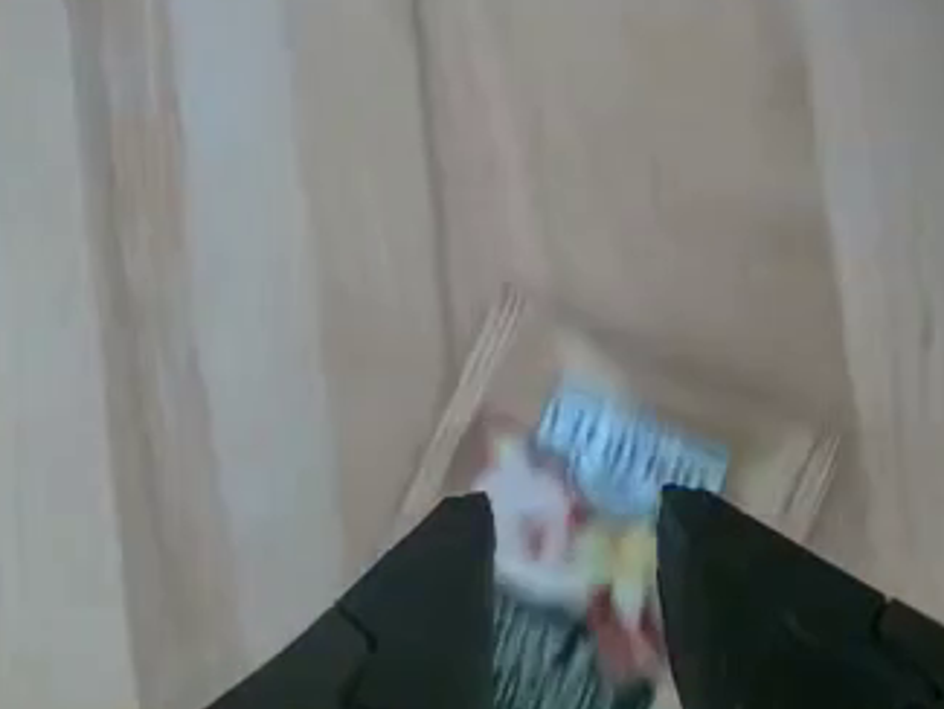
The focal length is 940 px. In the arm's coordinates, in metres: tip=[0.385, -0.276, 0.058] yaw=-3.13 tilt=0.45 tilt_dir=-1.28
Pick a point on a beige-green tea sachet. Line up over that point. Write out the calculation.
Beige-green tea sachet: pixel (631, 454)
Going straight down, the gripper lands at: (581, 481)
Gap right in the picture: about 0.009 m
Gap up in the picture: about 0.005 m
Picture right, in the arm's axes = (cos(yaw), sin(yaw)) = (cos(-3.13), sin(-3.13)) = (-1.000, -0.012)
Picture up, in the arm's axes = (-sin(yaw), cos(yaw)) = (0.012, -1.000)
Move = gap right * picture right + gap up * picture up = 0.009 * (-1.000, -0.012) + 0.005 * (0.012, -1.000) = (-0.009, -0.005) m
New position = tip + move = (0.385, -0.276) + (-0.009, -0.005) = (0.376, -0.281) m
Length of the move = sqrt((-0.009)^2 + (-0.005)^2) = 0.010 m
Lined up before moving (within 0.02 m)? 0.010 < 0.02, so yes
